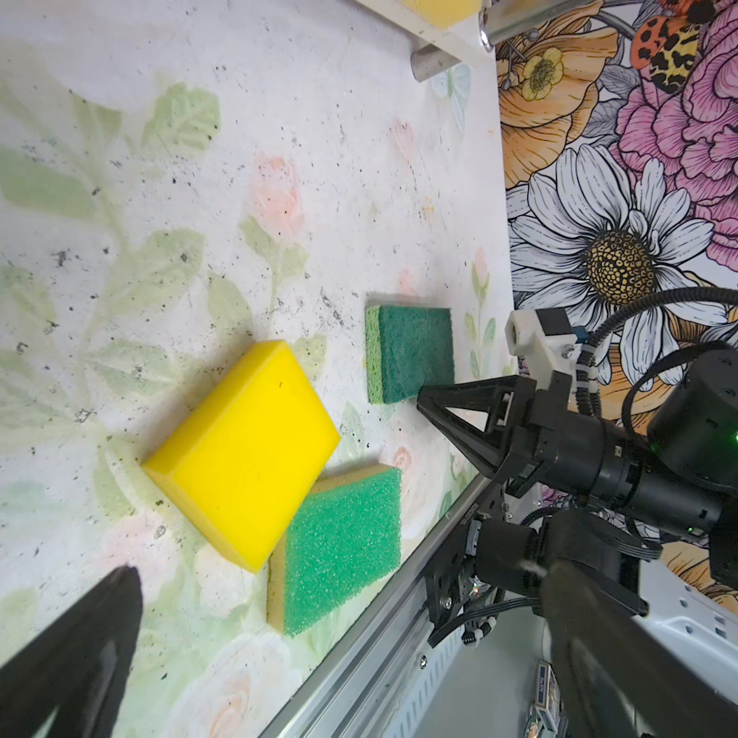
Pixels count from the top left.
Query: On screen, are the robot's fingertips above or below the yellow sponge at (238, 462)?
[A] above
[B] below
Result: B
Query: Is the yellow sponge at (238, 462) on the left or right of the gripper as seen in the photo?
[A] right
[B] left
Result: B
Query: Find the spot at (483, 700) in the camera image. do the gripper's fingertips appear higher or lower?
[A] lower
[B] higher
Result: B
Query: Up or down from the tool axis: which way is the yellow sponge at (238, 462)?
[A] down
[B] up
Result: A
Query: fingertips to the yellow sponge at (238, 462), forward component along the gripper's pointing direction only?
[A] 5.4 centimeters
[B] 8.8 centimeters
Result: B
